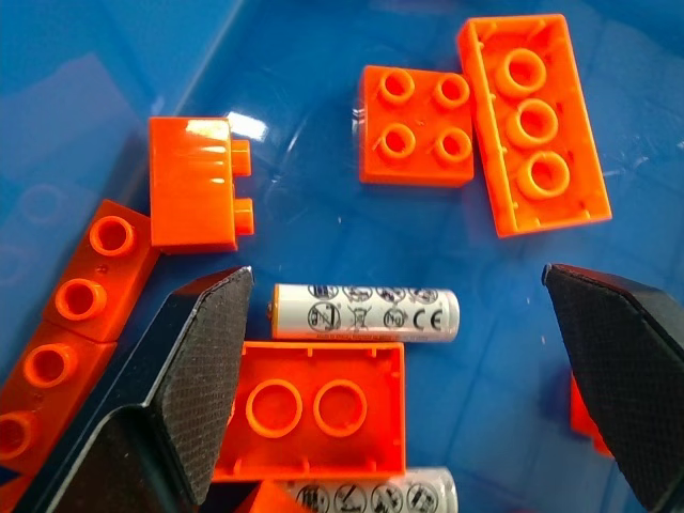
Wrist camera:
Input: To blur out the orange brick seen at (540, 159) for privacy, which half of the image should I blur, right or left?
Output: right
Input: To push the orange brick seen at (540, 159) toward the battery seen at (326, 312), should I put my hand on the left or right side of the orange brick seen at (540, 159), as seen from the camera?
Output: right
